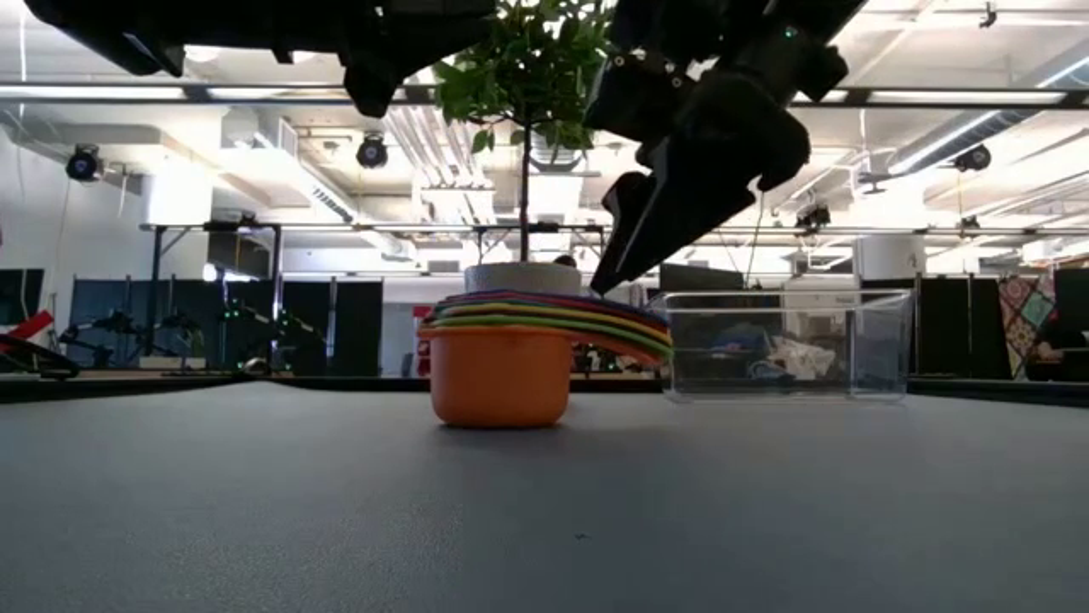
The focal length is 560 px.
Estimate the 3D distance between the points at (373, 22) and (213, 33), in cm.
9.8
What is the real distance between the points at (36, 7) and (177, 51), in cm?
7.7
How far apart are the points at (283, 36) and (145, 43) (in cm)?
7.5
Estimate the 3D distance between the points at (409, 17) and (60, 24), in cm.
20.8
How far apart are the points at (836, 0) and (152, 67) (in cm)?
46.6
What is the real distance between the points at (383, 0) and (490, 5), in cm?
7.6
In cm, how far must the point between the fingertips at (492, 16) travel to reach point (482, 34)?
1.4
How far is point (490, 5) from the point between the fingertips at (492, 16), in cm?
1.5
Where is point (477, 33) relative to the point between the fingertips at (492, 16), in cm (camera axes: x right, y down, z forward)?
-1.1, 0.8, 0.7
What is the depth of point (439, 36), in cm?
38.8
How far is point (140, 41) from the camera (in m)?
0.326
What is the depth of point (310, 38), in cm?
35.3
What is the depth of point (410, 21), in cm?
34.6
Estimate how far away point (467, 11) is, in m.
0.359
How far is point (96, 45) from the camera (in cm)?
35.4
